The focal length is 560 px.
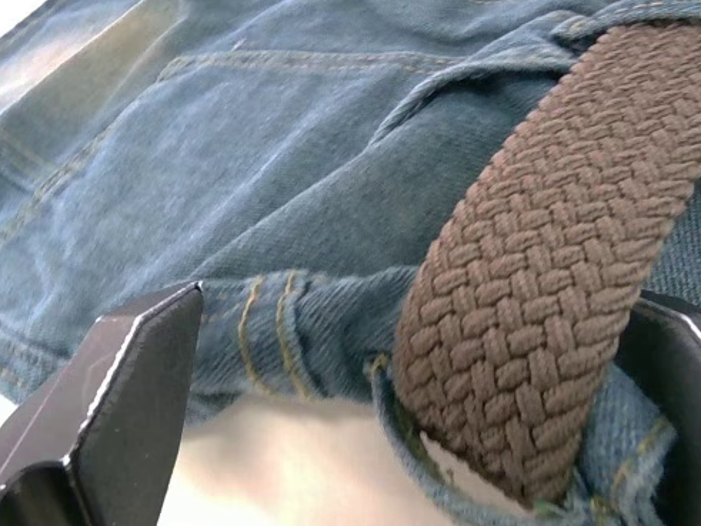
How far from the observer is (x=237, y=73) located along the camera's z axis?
0.753 feet

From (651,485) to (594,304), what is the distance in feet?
0.080

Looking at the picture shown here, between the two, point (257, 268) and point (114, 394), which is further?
point (257, 268)

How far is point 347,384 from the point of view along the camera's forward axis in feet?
0.354

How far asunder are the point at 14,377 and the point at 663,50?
0.602 feet

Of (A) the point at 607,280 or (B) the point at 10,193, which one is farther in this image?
(B) the point at 10,193

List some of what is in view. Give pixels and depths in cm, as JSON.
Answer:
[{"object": "braided belt", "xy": [564, 253], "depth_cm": 8.1}]

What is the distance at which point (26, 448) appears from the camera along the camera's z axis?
61mm

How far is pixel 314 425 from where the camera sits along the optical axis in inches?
4.82

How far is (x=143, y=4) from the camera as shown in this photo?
0.955 feet

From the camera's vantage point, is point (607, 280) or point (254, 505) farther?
point (254, 505)

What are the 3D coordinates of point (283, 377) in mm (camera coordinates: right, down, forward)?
(-13, 22, 109)

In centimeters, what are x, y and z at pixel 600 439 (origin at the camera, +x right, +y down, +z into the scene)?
(3.2, 2.3, 7.1)

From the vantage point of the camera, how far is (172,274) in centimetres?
15.5

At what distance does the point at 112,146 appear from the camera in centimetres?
22.6

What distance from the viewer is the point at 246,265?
12.7 cm

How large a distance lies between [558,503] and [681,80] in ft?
0.268

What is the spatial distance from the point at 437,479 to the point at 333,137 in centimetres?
11.7
